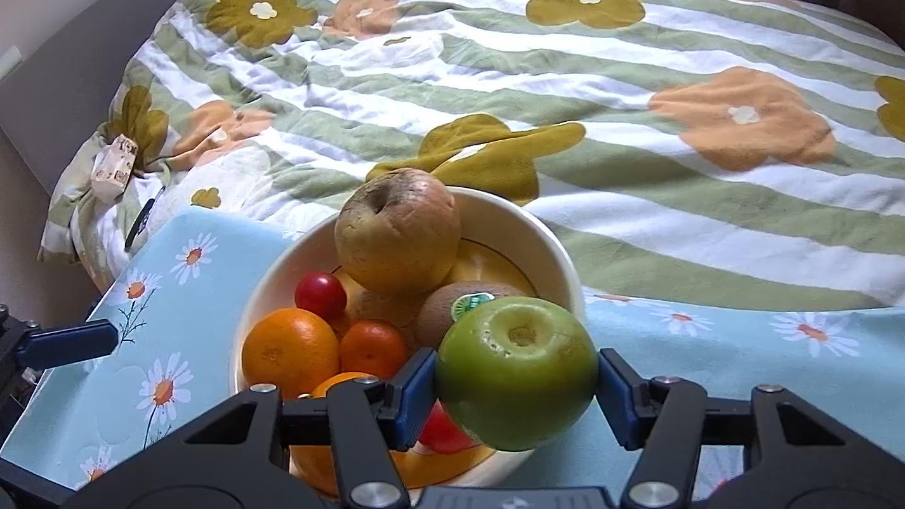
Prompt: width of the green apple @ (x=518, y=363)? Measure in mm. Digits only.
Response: 44

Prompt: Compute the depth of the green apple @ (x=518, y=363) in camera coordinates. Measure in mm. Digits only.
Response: 118

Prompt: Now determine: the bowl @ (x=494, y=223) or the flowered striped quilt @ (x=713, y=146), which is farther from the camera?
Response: flowered striped quilt

